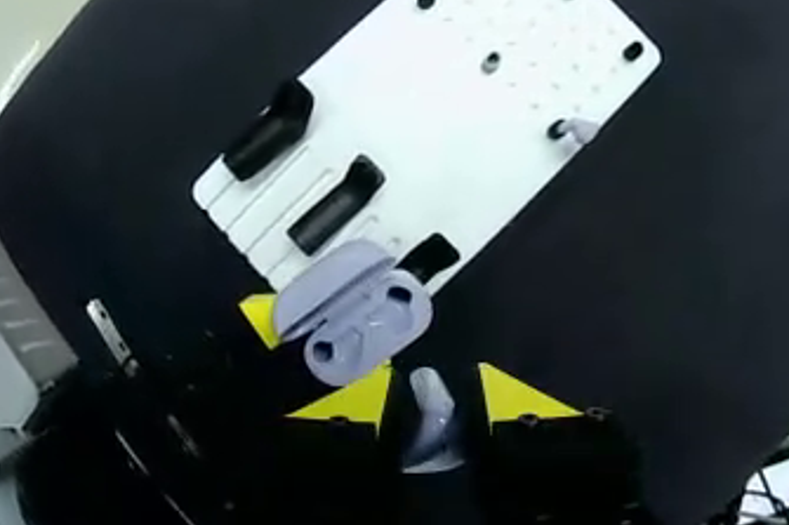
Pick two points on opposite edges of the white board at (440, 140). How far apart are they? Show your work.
Real span ≈ 15.7 cm
Edge pixels: (344, 38), (512, 217)
Span in the image = √((512 - 344)² + (217 - 38)²) = 245 px
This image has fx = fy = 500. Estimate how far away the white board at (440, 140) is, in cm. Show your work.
Distance from the camera = focal length · real span / span in the image = 500 · 15.7 / 245 = 32.0 cm
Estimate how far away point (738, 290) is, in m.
0.32
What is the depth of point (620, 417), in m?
0.31
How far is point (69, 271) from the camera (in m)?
0.29
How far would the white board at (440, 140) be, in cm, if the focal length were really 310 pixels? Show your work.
Distance from the camera = focal length · real span / span in the image = 310 · 15.7 / 245 = 19.9 cm
